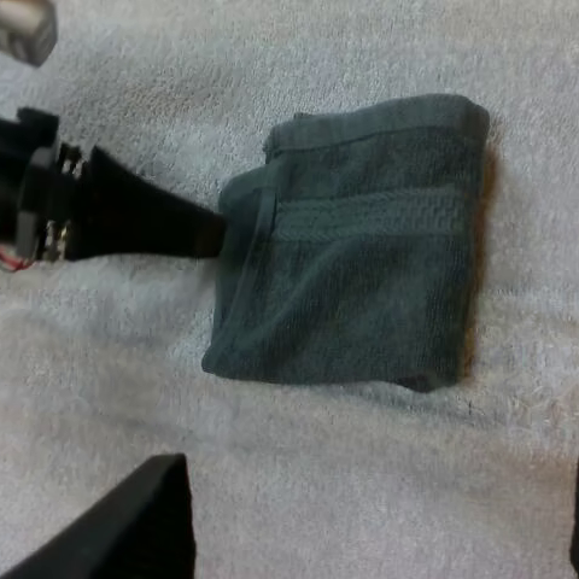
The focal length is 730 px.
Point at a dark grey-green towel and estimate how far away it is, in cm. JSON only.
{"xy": [346, 258], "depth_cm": 35.1}
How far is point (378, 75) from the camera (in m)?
0.43
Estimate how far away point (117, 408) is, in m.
0.45
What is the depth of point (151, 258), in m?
0.45
